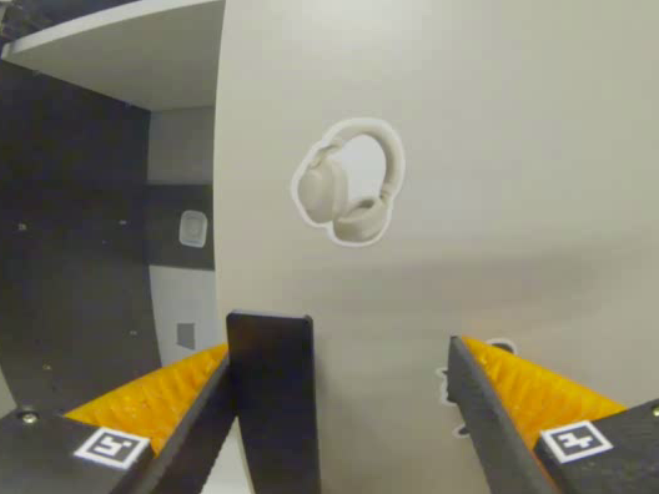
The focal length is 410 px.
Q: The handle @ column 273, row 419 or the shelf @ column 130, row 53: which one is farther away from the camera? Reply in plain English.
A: The farther one is the shelf.
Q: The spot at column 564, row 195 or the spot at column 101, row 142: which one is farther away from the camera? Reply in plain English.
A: The farther one is the spot at column 101, row 142.
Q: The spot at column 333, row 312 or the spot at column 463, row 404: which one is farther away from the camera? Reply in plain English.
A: The farther one is the spot at column 333, row 312.
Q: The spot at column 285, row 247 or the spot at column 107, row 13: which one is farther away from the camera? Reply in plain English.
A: The farther one is the spot at column 107, row 13.
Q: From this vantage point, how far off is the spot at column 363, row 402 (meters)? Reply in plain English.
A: Roughly 0.156 metres.
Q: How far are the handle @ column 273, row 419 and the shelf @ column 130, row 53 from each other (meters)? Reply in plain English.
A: About 0.303 metres apart.
